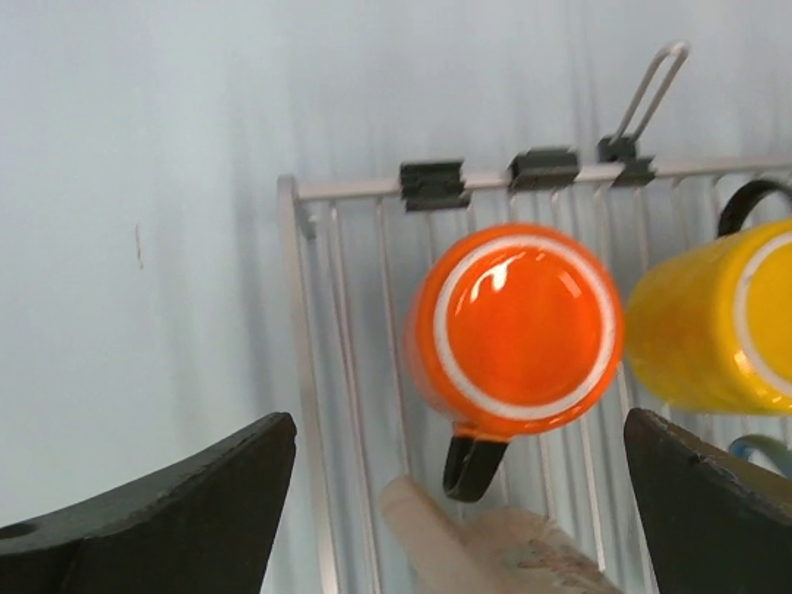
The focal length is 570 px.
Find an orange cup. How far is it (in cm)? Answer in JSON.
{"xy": [513, 335], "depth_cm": 21.9}
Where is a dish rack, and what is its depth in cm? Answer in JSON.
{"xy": [360, 255], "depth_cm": 33.5}
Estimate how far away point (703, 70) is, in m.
0.369
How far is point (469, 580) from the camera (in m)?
0.198
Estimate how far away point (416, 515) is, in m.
0.224
